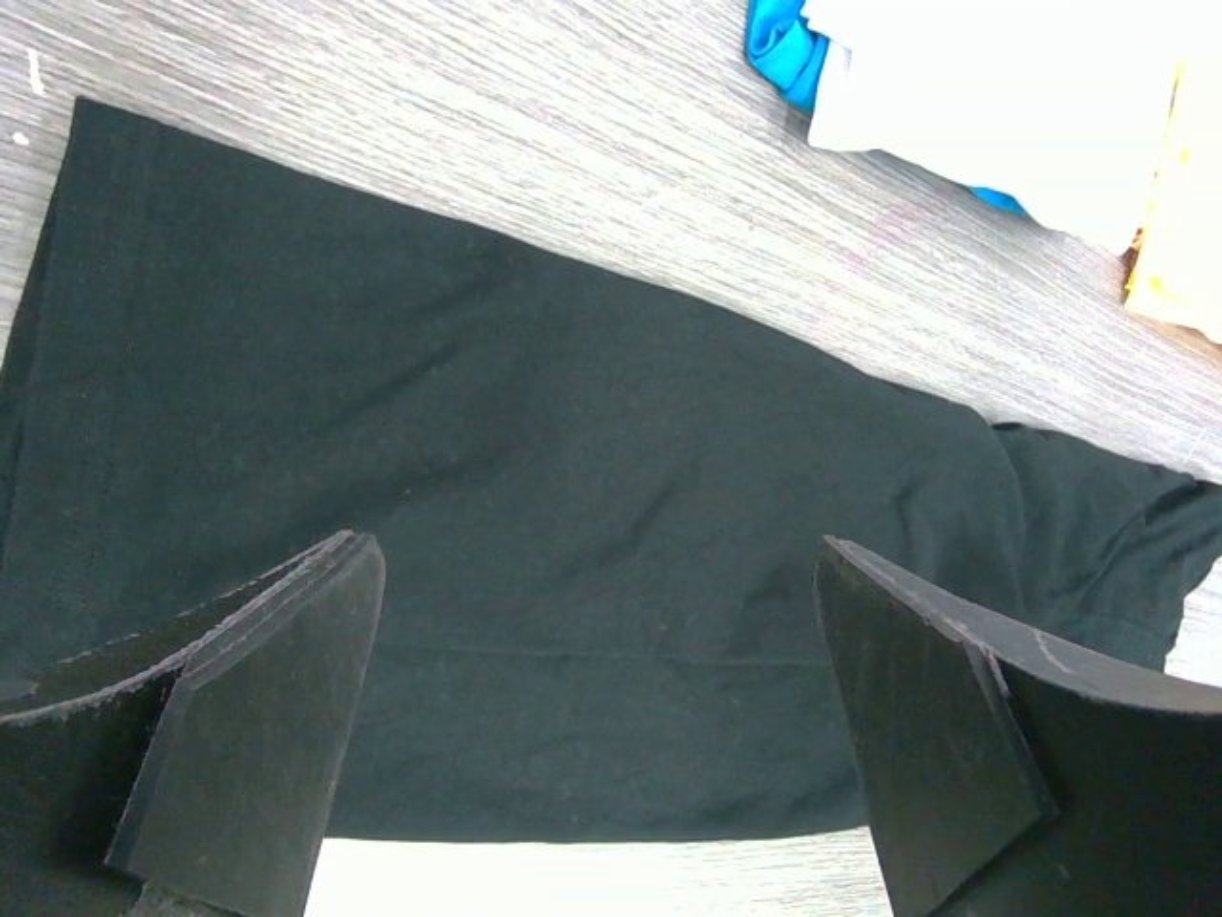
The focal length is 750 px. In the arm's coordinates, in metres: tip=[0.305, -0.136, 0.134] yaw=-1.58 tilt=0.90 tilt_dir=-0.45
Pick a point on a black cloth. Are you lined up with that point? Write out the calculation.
Black cloth: pixel (600, 469)
Spot straight below the gripper: (433, 491)
Gap right in the picture ≈ 0.063 m
Gap up in the picture ≈ 0.005 m
Picture right, in the arm's axes = (cos(yaw), sin(yaw)) = (cos(-1.58), sin(-1.58)) = (-0.009, -1.000)
Picture up, in the arm's axes = (-sin(yaw), cos(yaw)) = (1.000, -0.009)
Move = gap right × picture right + gap up × picture up = 0.063 × (-0.009, -1.000) + 0.005 × (1.000, -0.009) = (0.004, -0.063) m
Target = tip + move = (0.305, -0.136) + (0.004, -0.063) = (0.309, -0.199) m
Length of the move = √(0.004² + (-0.063)²) = 0.063 m
Lined up (within 0.02 m)? 0.063 ≥ 0.02, so no
